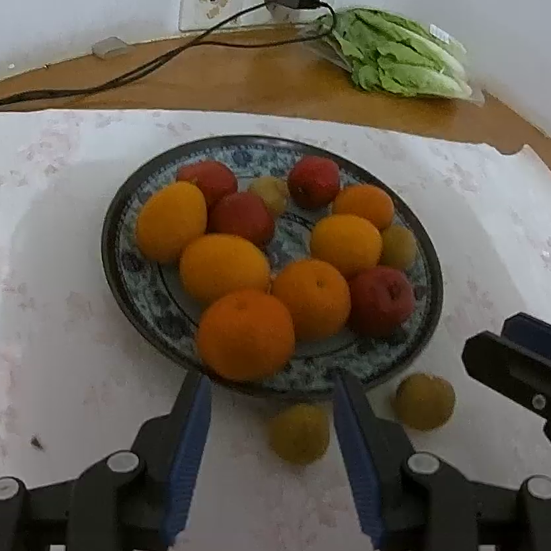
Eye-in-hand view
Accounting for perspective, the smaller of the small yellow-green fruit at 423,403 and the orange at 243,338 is the small yellow-green fruit.
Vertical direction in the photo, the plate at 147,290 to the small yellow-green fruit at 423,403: down.
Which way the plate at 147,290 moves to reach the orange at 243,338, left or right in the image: right.
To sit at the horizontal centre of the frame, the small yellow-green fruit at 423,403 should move left.
